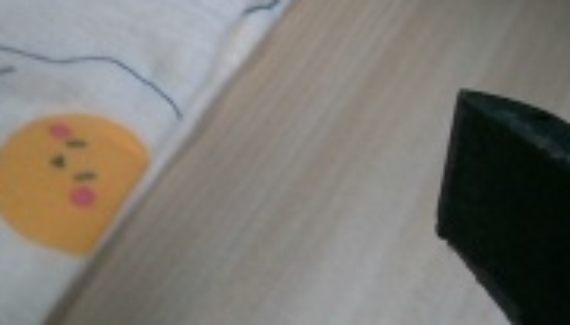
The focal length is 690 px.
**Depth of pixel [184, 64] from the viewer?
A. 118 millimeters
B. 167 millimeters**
B. 167 millimeters

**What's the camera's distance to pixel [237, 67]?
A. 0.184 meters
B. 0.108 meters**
A. 0.184 meters

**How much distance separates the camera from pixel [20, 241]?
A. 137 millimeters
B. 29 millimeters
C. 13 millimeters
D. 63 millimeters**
A. 137 millimeters

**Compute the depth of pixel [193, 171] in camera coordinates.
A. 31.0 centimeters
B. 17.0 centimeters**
B. 17.0 centimeters

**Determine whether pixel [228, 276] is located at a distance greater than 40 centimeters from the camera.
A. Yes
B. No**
B. No

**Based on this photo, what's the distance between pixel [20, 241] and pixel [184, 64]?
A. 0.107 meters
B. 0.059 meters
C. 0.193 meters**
B. 0.059 meters

